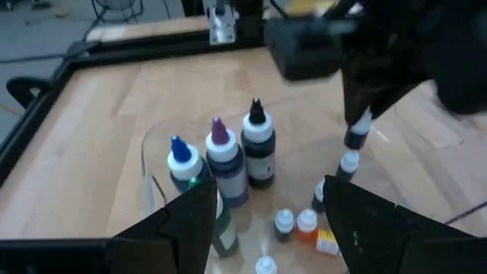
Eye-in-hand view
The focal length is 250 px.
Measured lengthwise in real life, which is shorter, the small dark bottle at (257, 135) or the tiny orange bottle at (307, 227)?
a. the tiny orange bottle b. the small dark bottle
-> a.
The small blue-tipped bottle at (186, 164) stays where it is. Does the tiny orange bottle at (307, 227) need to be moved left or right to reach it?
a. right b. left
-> b.
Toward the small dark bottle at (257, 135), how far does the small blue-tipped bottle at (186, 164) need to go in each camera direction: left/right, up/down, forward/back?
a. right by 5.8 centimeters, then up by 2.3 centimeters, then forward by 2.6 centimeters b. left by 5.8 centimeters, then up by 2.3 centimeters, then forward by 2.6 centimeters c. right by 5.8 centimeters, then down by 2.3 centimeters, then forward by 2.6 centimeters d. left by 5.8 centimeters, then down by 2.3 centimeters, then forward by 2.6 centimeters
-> a.
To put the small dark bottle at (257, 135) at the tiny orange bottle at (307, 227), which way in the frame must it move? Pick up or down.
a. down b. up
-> a.
